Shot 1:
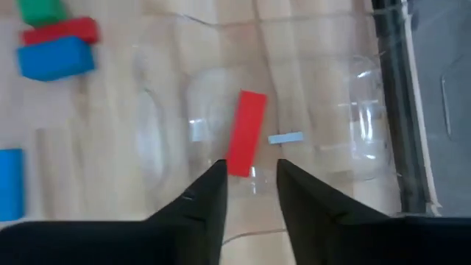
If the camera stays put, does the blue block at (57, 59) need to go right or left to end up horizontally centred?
right

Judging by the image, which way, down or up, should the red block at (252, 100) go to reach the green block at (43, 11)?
up

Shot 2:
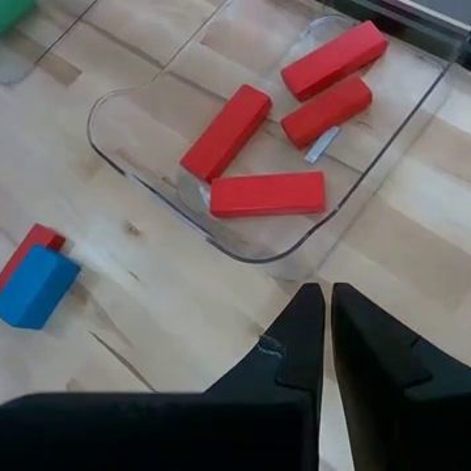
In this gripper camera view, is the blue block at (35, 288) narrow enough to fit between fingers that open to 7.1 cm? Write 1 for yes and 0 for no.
1

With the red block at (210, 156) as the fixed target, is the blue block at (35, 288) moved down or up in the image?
up

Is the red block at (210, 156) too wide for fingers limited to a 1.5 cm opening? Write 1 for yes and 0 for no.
1

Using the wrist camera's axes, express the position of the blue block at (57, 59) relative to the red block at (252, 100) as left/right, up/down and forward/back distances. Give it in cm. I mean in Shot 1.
left by 19.7 cm, up by 4.0 cm, back by 1.6 cm

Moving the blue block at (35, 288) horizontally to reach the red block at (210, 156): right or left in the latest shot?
right

